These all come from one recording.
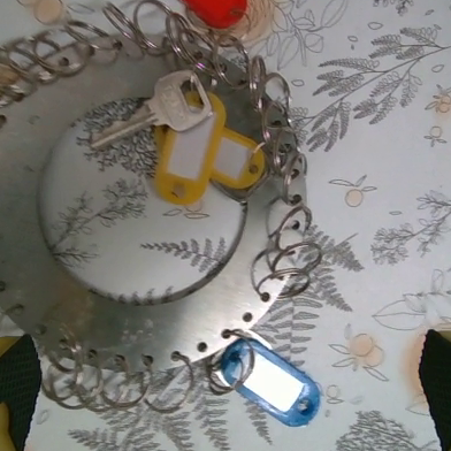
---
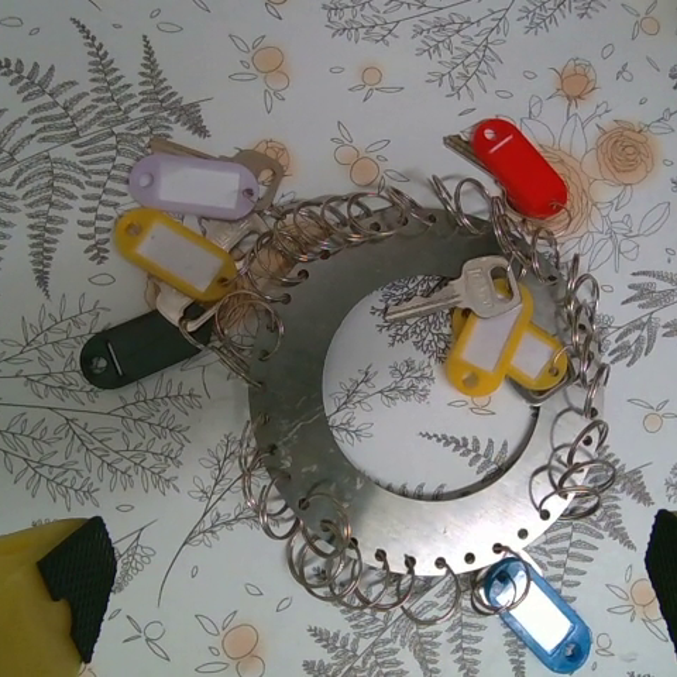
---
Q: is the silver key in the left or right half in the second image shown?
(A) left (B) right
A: B
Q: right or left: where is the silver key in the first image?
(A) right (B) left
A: B
